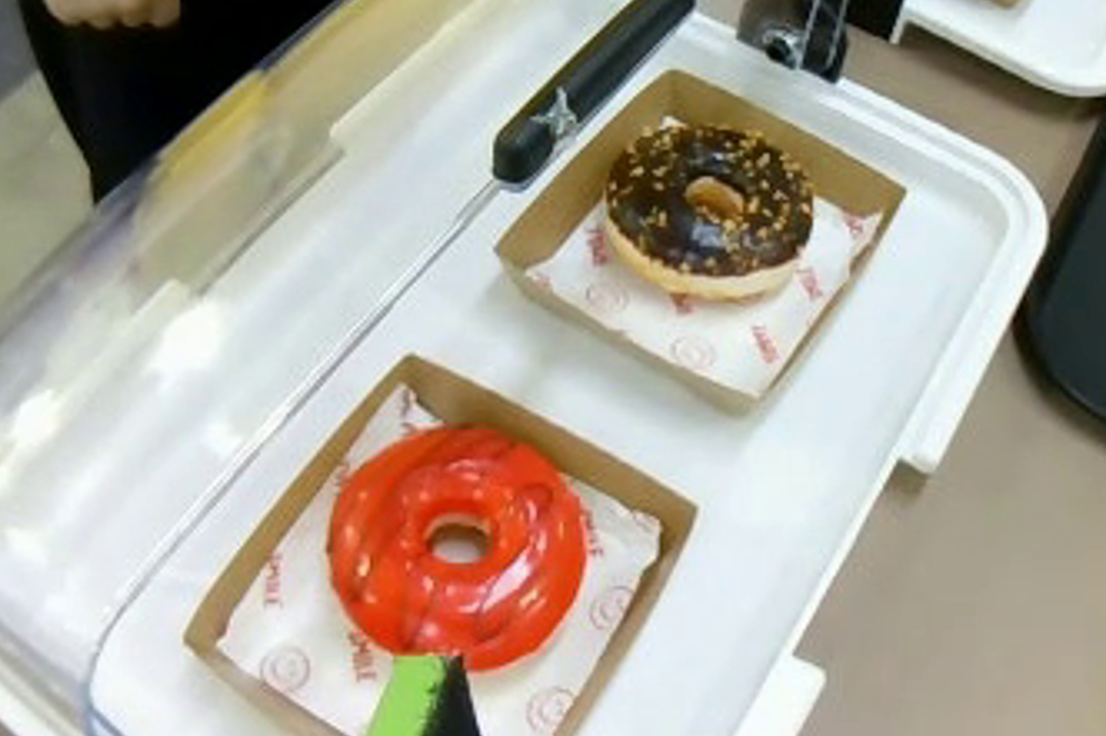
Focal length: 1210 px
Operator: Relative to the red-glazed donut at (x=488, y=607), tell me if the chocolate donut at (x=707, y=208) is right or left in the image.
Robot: right
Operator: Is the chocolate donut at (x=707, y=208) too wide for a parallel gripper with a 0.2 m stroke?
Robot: no
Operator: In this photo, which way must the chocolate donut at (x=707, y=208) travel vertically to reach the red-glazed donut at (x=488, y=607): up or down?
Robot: down
